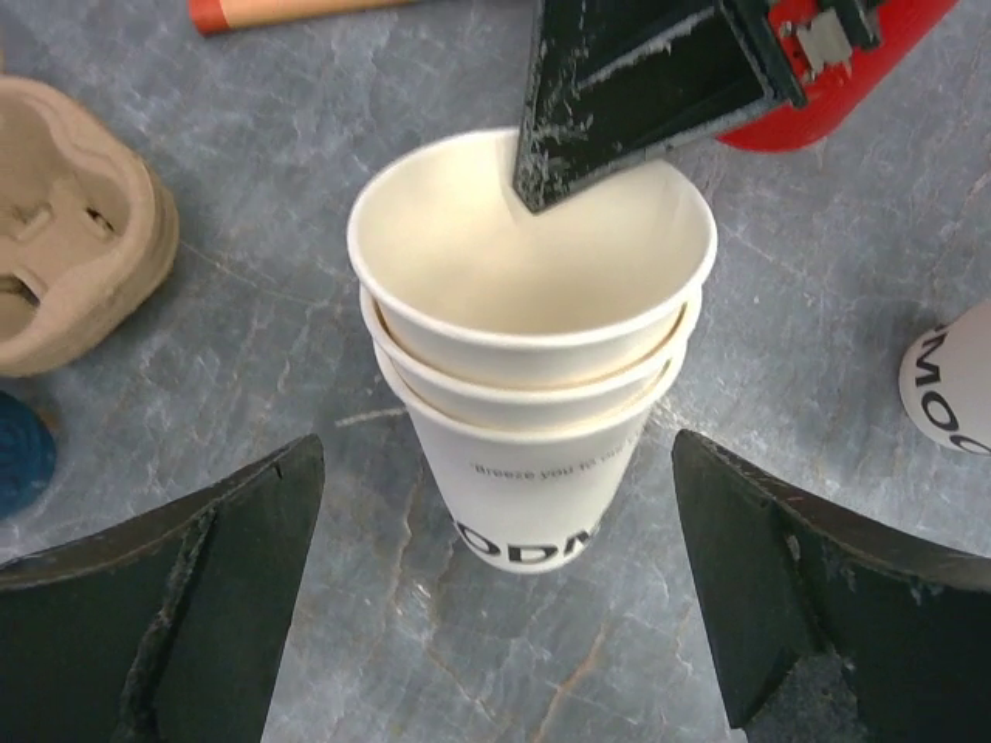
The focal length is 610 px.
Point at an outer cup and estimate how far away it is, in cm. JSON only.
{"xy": [507, 297], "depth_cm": 20.5}
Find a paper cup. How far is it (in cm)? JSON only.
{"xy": [945, 380], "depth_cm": 25.1}
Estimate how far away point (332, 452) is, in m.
0.276
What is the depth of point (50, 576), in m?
0.070
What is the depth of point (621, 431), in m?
0.154
